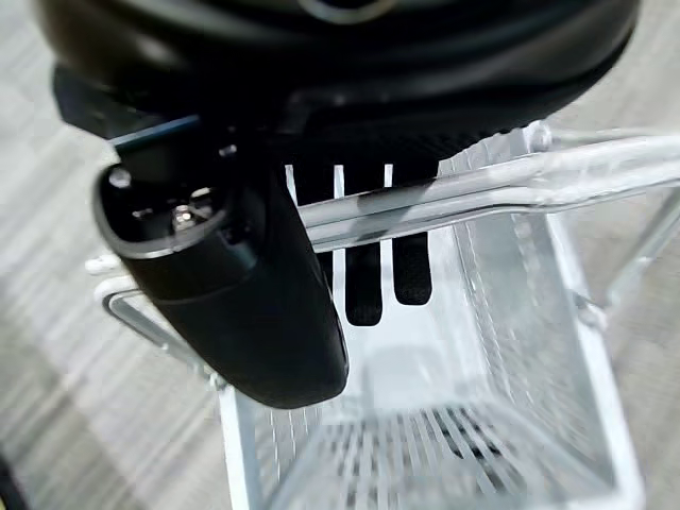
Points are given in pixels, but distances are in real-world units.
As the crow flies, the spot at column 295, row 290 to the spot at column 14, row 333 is 130cm.
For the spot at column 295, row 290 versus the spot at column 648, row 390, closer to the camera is the spot at column 295, row 290.
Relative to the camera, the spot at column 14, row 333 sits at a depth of 93cm.
